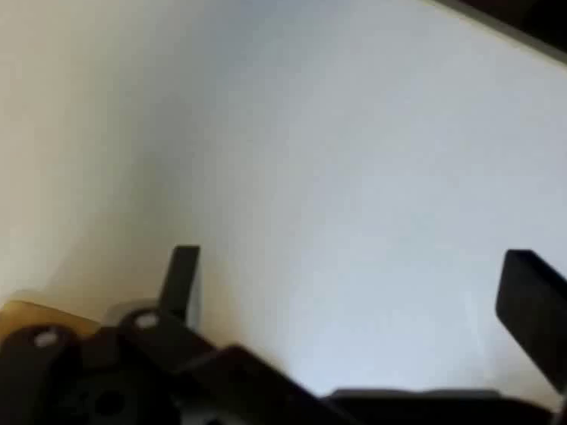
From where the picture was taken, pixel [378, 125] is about 0.27 m away.
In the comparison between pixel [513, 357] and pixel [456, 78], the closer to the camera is pixel [456, 78].
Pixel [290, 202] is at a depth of 0.30 m.
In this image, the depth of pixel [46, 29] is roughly 0.26 m.
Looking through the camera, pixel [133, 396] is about 0.11 m away.
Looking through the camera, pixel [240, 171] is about 0.29 m away.
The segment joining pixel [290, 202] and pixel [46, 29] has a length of 0.15 m.
